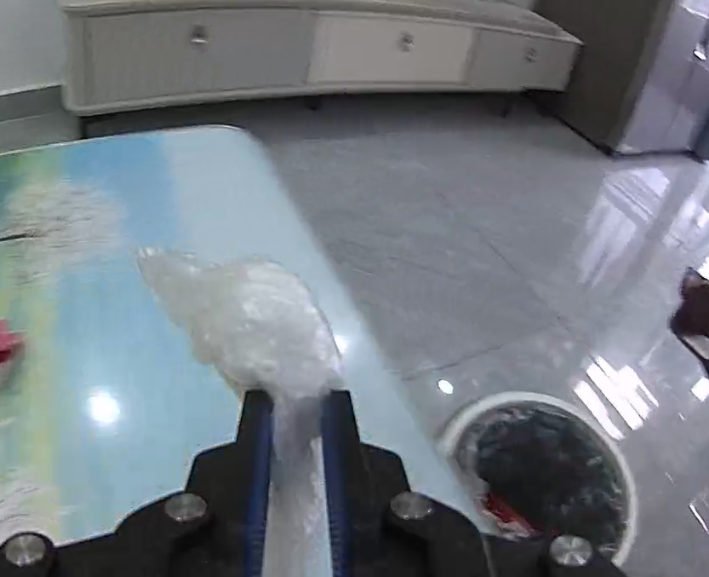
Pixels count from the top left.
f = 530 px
> Is the spot at pixel (134, 395) more remote from the camera than the spot at pixel (497, 207)?
1) No
2) Yes
1)
> Is the spot at pixel (474, 183) more remote from the camera than the spot at pixel (597, 365)?
1) No
2) Yes
2)
> Is the spot at pixel (47, 335) more remote from the camera than the spot at pixel (246, 93)?
1) No
2) Yes
1)
> I need the actual distance from the spot at pixel (47, 335) to the spot at pixel (597, 365), not the on-screen one.
1) 104.8 centimetres
2) 62.0 centimetres
1)
